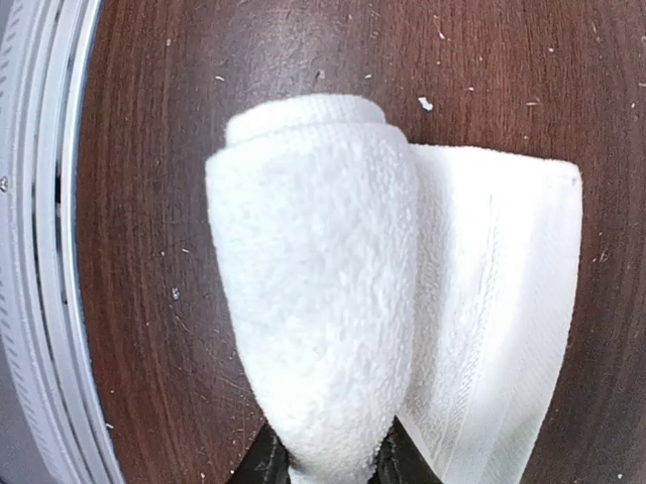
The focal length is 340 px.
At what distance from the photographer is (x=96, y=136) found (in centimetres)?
12.7

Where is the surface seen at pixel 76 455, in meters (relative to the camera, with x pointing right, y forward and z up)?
(-0.194, 0.176, -0.166)

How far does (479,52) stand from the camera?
8.8cm

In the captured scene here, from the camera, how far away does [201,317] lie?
123 millimetres

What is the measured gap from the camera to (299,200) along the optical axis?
0.06 meters

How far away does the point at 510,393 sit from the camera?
9.6cm

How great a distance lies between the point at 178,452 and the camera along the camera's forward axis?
142 millimetres

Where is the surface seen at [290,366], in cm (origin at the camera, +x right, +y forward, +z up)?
(-0.8, 6.8, -2.6)

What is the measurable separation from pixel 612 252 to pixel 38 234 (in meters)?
0.27

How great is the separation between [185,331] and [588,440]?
17.2 cm

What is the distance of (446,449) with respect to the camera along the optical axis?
0.345 ft

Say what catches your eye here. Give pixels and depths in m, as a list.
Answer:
- half-rolled cream towel (323,291): 0.065 m

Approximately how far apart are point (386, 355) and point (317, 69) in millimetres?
87

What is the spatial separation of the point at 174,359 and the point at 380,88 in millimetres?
132

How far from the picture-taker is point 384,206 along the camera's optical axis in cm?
6.7

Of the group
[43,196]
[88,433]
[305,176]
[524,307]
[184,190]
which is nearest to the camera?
[305,176]

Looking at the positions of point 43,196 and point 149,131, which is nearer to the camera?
point 149,131
